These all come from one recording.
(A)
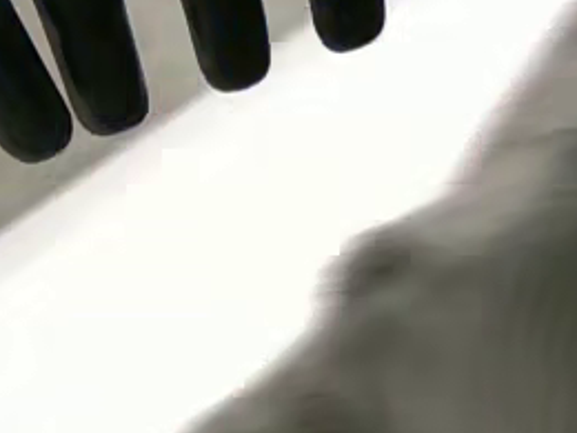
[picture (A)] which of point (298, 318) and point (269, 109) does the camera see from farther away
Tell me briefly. Point (269, 109), it's more distant.
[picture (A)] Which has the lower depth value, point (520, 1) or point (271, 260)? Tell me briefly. Point (271, 260) is nearer the lens.
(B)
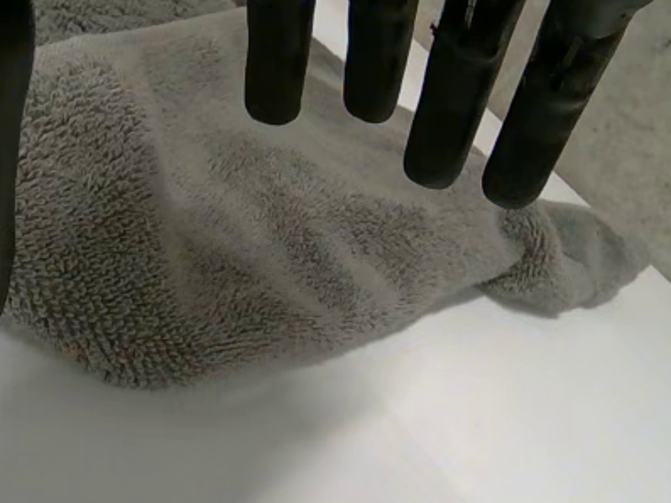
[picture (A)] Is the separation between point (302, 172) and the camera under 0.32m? no
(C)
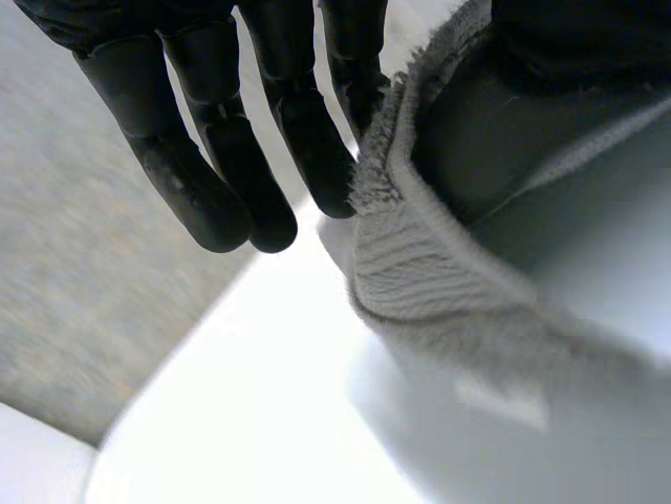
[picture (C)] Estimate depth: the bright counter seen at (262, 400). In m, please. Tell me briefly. Around 0.324m.
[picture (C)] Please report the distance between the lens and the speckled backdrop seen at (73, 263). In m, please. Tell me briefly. It's roughly 0.552m from the lens.
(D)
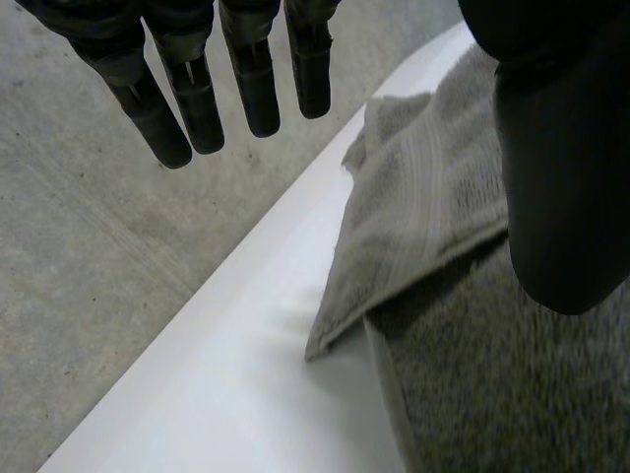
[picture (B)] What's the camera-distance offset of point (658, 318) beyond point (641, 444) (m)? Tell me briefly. I'd say 0.211m.
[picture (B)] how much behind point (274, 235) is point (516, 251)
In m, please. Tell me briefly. Roughly 0.108m.
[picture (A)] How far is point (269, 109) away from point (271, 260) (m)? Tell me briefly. Somewhere around 0.256m.
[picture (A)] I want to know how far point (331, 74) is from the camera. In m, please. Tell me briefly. I'd estimate 0.590m.
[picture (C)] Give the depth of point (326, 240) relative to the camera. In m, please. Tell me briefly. That's 0.450m.
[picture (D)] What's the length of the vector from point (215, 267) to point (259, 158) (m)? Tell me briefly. Looks like 0.184m.
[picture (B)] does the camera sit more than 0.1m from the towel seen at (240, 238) yes
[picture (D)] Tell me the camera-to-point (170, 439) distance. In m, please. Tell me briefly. I'd say 0.258m.
